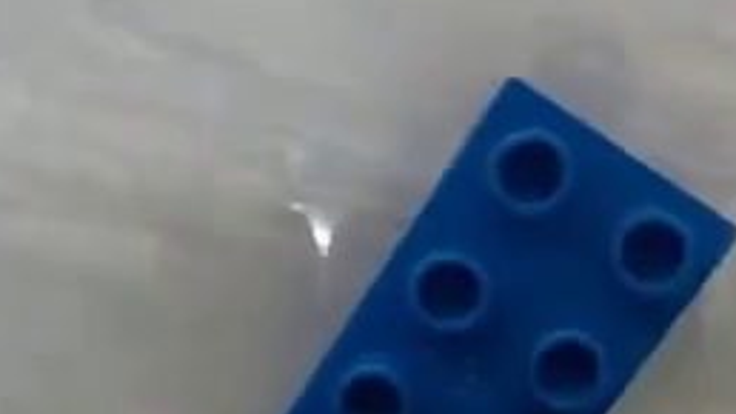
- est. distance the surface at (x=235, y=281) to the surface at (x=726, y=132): 7 cm
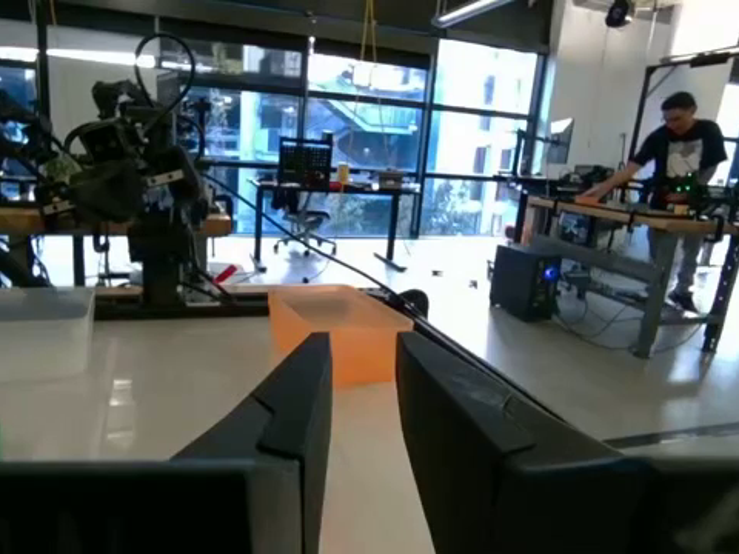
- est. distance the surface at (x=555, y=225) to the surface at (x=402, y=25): 240 cm
